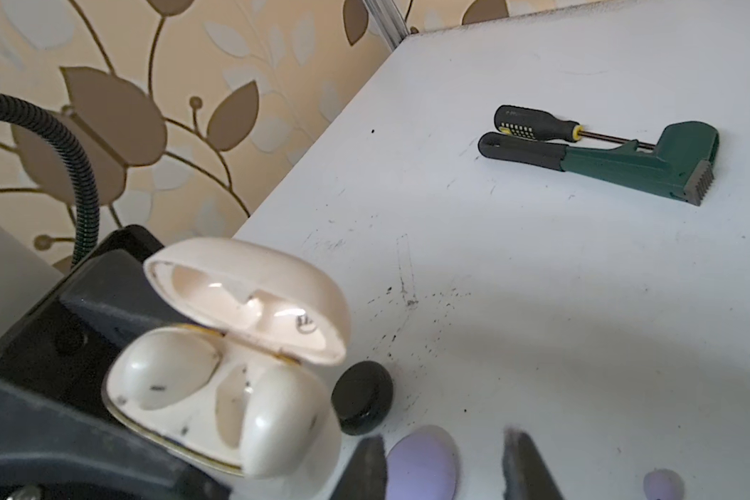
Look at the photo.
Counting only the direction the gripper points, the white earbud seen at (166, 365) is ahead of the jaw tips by 1.4 cm.
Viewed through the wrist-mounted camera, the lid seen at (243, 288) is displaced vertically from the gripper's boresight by 2.1 cm up.
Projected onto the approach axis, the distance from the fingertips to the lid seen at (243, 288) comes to 2.5 cm.
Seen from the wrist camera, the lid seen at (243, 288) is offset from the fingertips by 4.5 cm to the left.
